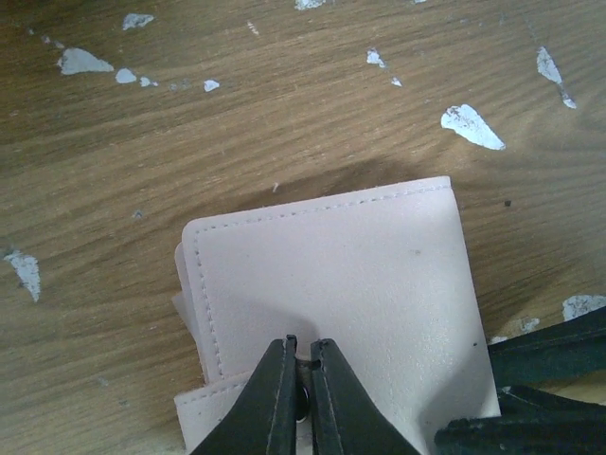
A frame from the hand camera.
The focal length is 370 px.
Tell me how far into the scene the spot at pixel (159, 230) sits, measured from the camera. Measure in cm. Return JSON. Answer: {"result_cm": 10.4}
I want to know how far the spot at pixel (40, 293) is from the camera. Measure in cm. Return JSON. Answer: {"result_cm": 10.0}
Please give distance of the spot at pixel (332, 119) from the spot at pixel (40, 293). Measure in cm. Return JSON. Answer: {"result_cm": 9.5}
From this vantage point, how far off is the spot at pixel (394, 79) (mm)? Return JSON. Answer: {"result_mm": 113}
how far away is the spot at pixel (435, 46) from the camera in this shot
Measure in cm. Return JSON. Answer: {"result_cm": 11.5}
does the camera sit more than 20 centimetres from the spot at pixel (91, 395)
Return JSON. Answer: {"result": false}
